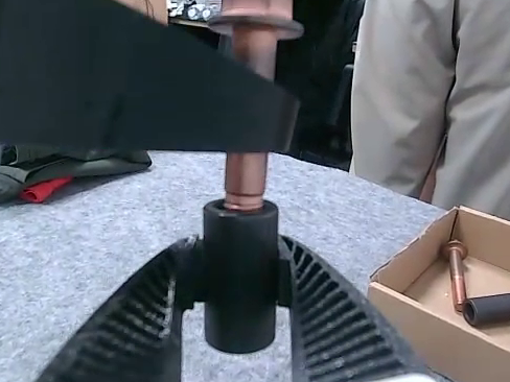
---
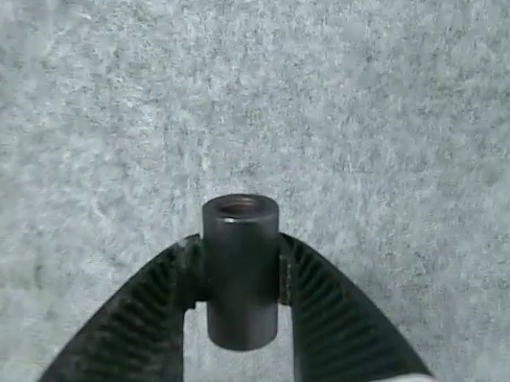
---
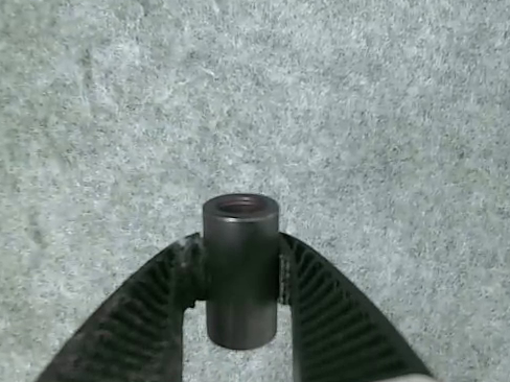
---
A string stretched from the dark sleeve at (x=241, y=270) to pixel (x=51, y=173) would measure 115 millimetres.
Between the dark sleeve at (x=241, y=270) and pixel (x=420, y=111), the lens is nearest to the dark sleeve at (x=241, y=270).
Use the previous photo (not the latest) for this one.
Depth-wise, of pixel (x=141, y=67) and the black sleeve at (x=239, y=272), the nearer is the black sleeve at (x=239, y=272).
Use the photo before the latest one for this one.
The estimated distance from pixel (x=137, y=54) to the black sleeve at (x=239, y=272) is 121 millimetres.
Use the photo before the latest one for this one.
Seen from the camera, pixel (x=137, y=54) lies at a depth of 204 millimetres.
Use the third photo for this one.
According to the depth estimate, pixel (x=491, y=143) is 221 millimetres from the camera.
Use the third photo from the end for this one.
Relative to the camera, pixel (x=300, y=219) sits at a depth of 448 millimetres.
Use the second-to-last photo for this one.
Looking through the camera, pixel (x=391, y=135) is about 222 millimetres away.
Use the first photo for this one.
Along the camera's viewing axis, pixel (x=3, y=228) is 438 millimetres out.
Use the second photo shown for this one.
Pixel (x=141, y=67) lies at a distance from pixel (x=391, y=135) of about 118 millimetres.
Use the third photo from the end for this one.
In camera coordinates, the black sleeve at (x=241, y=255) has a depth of 120 millimetres.
